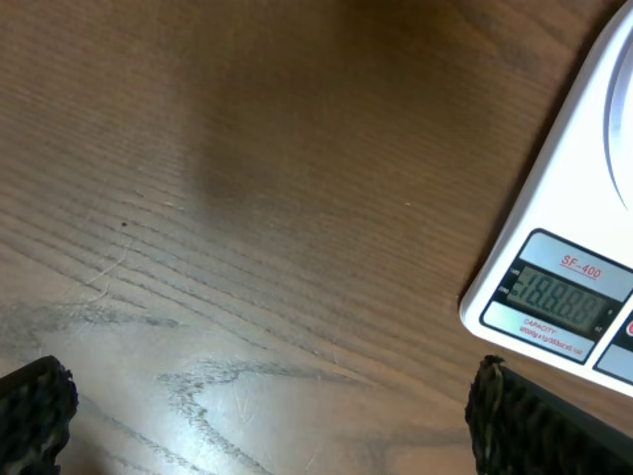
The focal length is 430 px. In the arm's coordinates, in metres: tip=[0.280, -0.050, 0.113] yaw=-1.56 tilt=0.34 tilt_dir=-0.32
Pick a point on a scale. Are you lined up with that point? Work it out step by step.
Scale: at (579, 297)
Going straight down, the gripper lands at: (248, 270)
Offset right in the image ≈ 0.166 m
Offset up in the image ≈ -0.011 m
Image right, in the arm's axes = (cos(yaw), sin(yaw)) = (cos(-1.56), sin(-1.56)) = (0.011, -1.000)
Image up, in the arm's axes = (-sin(yaw), cos(yaw)) = (1.000, 0.011)
Move = offset right * image right + offset up * image up = 0.166 * (0.011, -1.000) + (-0.011) * (1.000, 0.011) = (-0.009, -0.166) m
Target = tip + move = (0.280, -0.050) + (-0.009, -0.166) = (0.271, -0.216) m
Distance to move = sqrt((-0.009)^2 + (-0.166)^2) = 0.166 m
Lined up (within 0.02 m)? 0.166 >= 0.02, so no
